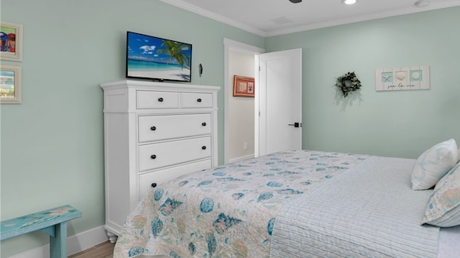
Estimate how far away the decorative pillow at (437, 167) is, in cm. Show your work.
Opposite edges: (411, 186), (456, 142)
Real span ≈ 32.9 cm
Apparent span = √((456 - 411)² + (186 - 142)²) = 63 px
Focal length ≈ 290 px
Distance = focal length · real span / apparent span = 290 · 32.9 / 63 = 151.4 cm
